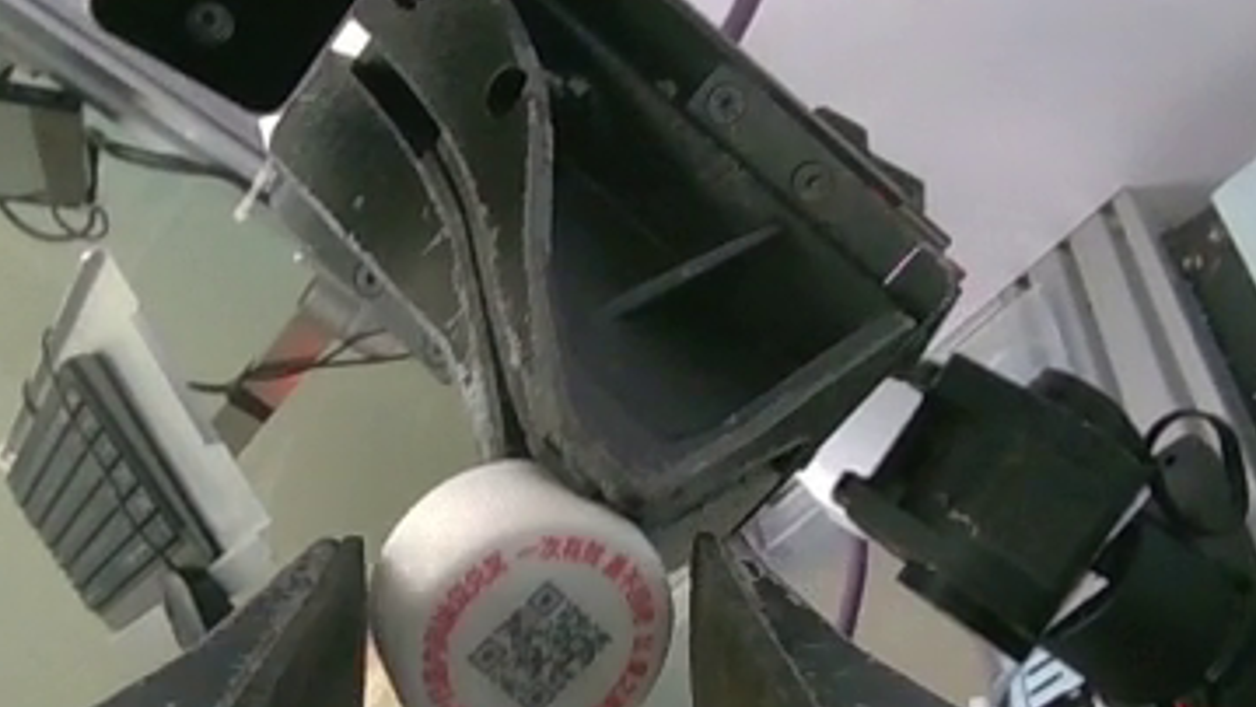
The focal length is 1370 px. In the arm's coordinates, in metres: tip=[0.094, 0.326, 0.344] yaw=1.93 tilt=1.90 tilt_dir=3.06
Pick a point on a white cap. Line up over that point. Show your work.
White cap: pixel (516, 607)
Going straight down, the gripper lands: below the image
Offset right in the image ≈ 0.003 m
Offset up in the image ≈ -0.018 m (measured in the arm's xy plane; from this camera angle, the point appears above the landing spot)
Image right, in the arm's axes = (cos(yaw), sin(yaw)) = (cos(1.93), sin(1.93)) = (-0.352, 0.936)
Image up, in the arm's axes = (-sin(yaw), cos(yaw)) = (-0.936, -0.352)
Move = offset right × image right + offset up × image up = 0.003 × (-0.352, 0.936) + (-0.018) × (-0.936, -0.352) = (0.016, 0.009) m
New position = tip + move = (0.094, 0.326) + (0.016, 0.009) = (0.110, 0.335) m
Length of the move = √(0.016² + 0.009²) = 0.018 m
Lined up before moving (within 0.02 m)? 0.018 < 0.02, so yes
